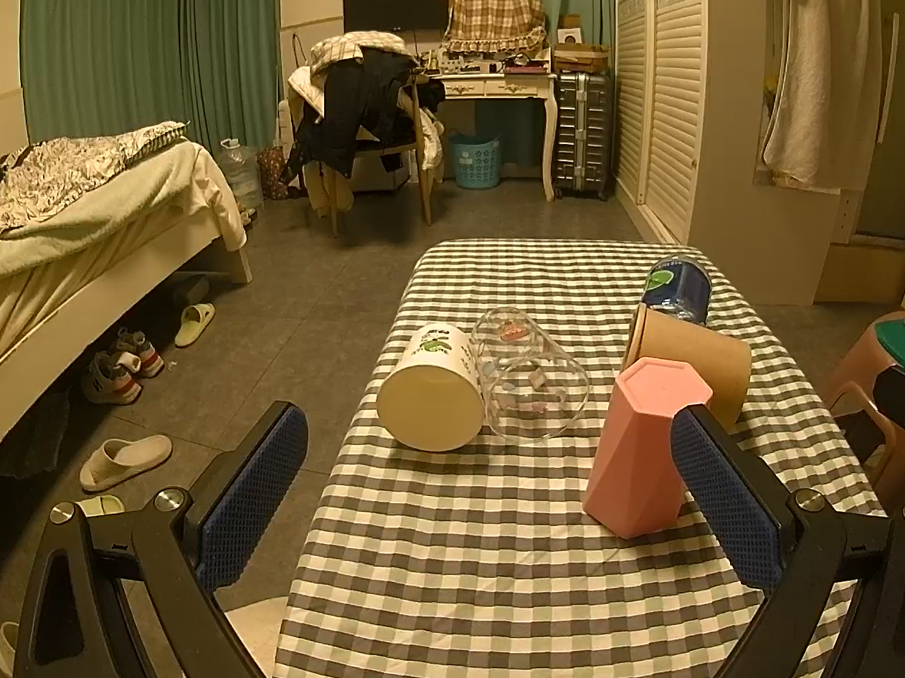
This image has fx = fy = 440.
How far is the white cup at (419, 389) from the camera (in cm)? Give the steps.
True size: about 6.6 cm
Endpoints: (377, 397), (478, 380)
Apparent size = sqrt((478 - 377)^2 + (397 - 380)^2) = 102 px
Distance = focal length * true size / apparent size = 440 * 6.6 / 102 = 28.5 cm
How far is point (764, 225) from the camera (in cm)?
123.9
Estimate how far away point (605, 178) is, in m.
2.35
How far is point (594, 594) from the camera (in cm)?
18.7
